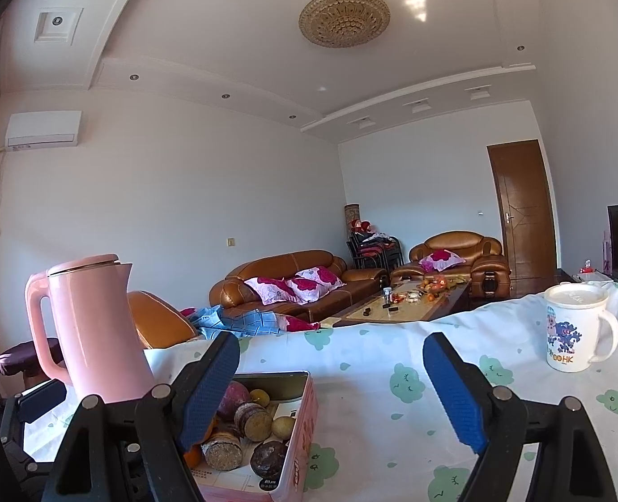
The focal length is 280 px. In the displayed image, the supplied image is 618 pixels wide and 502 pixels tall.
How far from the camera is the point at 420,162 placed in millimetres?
4077

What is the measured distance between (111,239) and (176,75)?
1.727 m

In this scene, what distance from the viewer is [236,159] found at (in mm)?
3173

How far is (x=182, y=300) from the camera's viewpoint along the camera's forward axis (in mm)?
2460

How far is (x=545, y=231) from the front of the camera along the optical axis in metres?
2.991

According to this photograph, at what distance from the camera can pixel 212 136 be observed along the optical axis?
2.913 metres

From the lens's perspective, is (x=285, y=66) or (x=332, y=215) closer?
(x=285, y=66)

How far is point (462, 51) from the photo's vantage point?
2132 millimetres

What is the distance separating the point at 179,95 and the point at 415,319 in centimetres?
319.7

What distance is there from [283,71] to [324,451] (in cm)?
326.9

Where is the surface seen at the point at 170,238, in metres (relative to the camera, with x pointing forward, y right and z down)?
(2.441, -1.354, -0.132)

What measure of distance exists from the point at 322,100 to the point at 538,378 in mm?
3924

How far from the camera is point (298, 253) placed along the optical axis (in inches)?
138.85

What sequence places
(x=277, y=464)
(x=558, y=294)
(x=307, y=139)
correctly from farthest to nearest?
(x=307, y=139) > (x=558, y=294) > (x=277, y=464)

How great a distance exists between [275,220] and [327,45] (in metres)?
2.222

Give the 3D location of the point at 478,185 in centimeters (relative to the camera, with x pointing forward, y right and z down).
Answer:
(355.4, 257.0, -102.8)

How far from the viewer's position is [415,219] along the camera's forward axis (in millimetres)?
4192

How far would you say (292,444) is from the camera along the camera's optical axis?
181mm

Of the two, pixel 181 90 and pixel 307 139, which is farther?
pixel 307 139

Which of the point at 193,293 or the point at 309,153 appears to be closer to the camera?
the point at 193,293

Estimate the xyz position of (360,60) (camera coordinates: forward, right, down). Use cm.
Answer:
(249.4, 52.5, -213.1)

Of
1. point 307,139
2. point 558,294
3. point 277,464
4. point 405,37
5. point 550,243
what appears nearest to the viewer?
point 277,464

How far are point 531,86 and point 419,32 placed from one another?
2.091m
